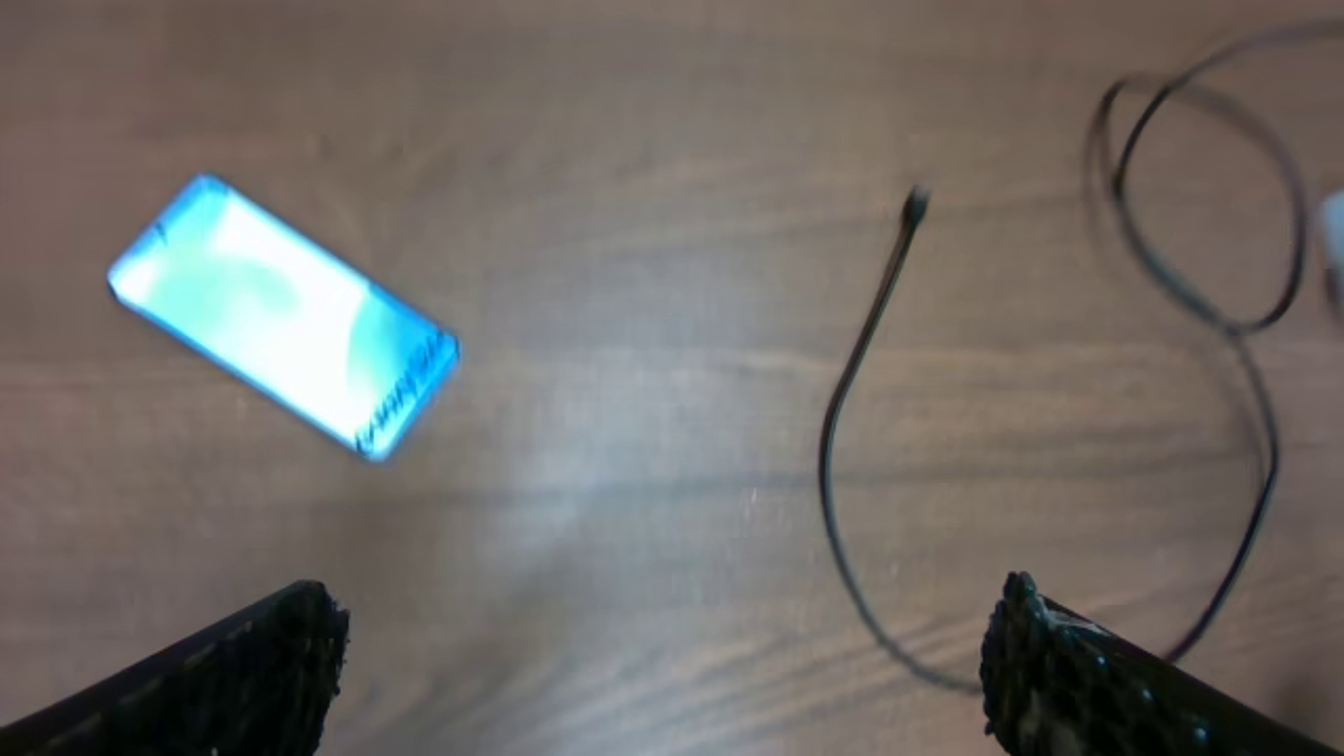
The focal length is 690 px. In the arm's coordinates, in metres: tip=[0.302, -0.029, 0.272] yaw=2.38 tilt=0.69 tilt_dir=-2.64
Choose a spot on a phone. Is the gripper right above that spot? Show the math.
Phone: pixel (221, 274)
Spot straight below the gripper: (545, 539)
Gap right in the picture ≈ -0.166 m
Gap up in the picture ≈ 0.129 m
Picture right, in the arm's axes = (cos(yaw), sin(yaw)) = (cos(2.38), sin(2.38)) = (-0.724, 0.690)
Picture up, in the arm's axes = (-sin(yaw), cos(yaw)) = (-0.690, -0.724)
Move = gap right · picture right + gap up · picture up = -0.166 · (-0.724, 0.690) + 0.129 · (-0.690, -0.724) = (0.031, -0.208) m
New position = tip + move = (0.302, -0.029) + (0.031, -0.208) = (0.333, -0.237) m
Length of the move = √(0.031² + (-0.208)²) = 0.210 m
Lined up (within 0.02 m)? 0.210 ≥ 0.02, so no
